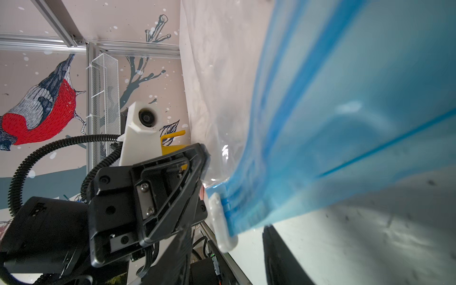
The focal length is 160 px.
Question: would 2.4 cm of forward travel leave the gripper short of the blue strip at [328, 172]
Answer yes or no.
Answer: no

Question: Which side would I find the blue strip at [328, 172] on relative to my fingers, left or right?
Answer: right

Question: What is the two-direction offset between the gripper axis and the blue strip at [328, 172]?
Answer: right: 5.9 cm / up: 3.1 cm

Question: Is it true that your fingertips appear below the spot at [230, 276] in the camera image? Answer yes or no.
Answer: no

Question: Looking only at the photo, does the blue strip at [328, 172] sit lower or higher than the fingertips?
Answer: higher

